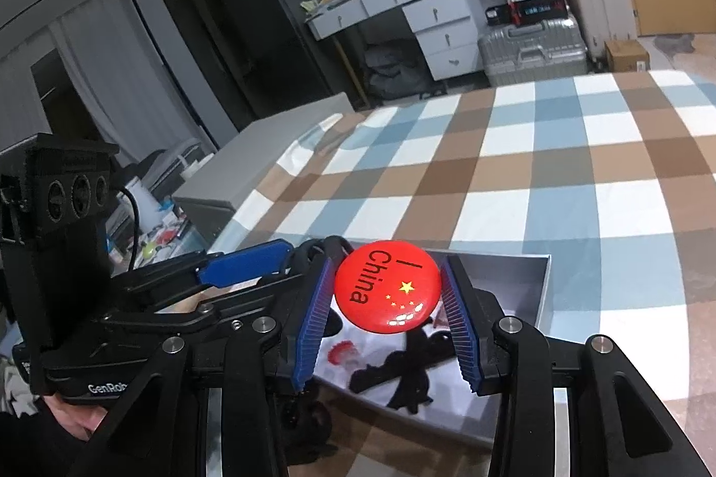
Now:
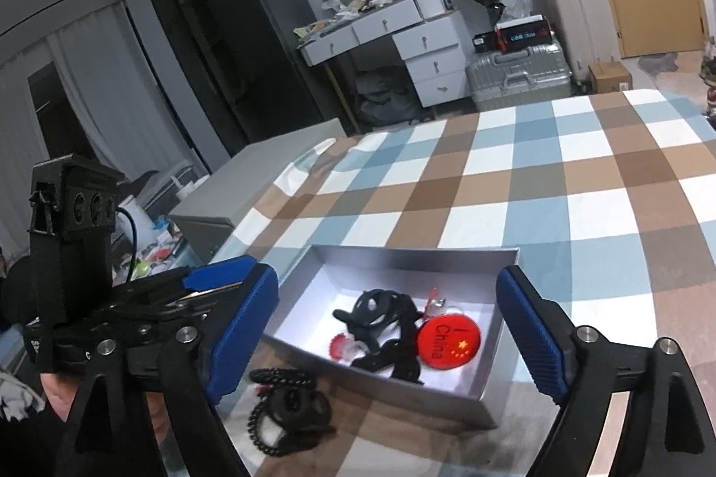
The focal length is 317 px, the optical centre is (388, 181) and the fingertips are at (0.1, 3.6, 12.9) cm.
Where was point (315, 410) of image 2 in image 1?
[315, 421]
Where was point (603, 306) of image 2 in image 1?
[633, 316]
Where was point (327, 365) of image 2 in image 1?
[324, 383]
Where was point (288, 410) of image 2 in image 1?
[285, 425]
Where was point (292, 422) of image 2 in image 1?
[289, 439]
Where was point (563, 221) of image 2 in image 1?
[591, 214]
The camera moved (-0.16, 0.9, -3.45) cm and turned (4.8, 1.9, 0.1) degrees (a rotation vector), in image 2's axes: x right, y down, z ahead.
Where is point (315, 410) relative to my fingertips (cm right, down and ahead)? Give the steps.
Match in image 1: (315, 421)
Lens distortion: too large to triangulate
Estimated depth: about 17.2 cm
Right of the camera: about -5.1 cm
Down from the camera: about 15.7 cm
From the fingertips = (right, down, depth) - fingertips = (-5.1, 15.7, 17.2) - (0.1, 3.6, 12.9) = (-5.2, 12.1, 4.3) cm
Between the fingers? no
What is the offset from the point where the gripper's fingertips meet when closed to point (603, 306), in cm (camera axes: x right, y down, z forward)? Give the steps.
Match in image 1: (633, 316)
Lens distortion: too large to triangulate
Estimated depth: about 17.2 cm
Right of the camera: about 15.1 cm
Down from the camera: about 8.7 cm
From the fingertips = (right, down, depth) - fingertips = (15.1, 8.7, 17.2) - (0.1, 3.6, 12.9) = (15.0, 5.1, 4.3) cm
Between the fingers? no
